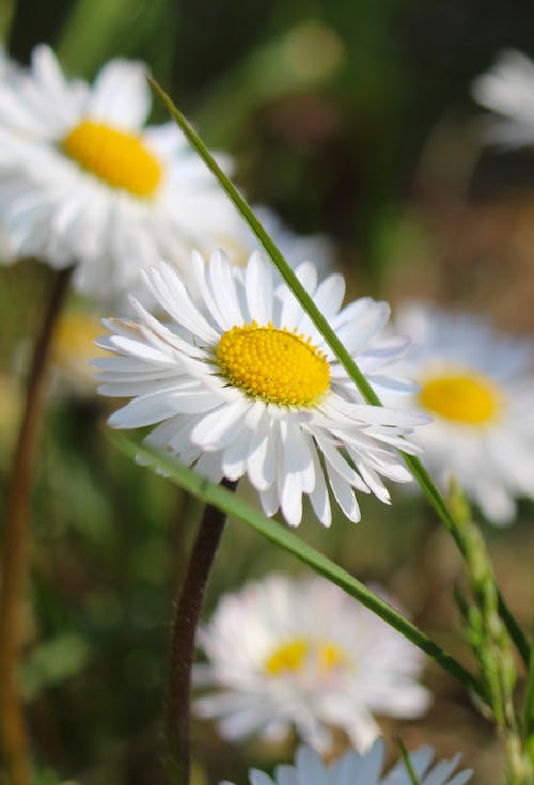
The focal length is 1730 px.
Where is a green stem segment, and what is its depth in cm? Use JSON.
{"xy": [330, 341], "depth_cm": 12.9}
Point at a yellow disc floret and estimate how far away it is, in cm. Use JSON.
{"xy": [273, 364], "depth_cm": 13.4}
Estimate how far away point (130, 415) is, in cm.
12.7
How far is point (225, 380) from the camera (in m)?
0.13
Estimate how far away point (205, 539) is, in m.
0.13
